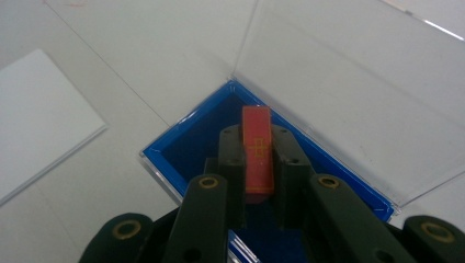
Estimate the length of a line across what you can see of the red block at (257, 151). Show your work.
Real span: about 3.8 cm
Opposite edges: (255, 107), (260, 202)
Span in the image = sqrt((260 - 255)^2 + (202 - 107)^2) = 95 px
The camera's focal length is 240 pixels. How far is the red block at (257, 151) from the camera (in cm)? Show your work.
Distance = focal length * real span / span in the image = 240 * 3.8 / 95 = 9.6 cm
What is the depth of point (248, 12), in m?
0.235
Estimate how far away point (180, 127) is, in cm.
16.0
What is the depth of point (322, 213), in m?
0.060
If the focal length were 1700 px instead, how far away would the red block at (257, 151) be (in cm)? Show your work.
Distance = focal length * real span / span in the image = 1700 * 3.8 / 95 = 68.0 cm
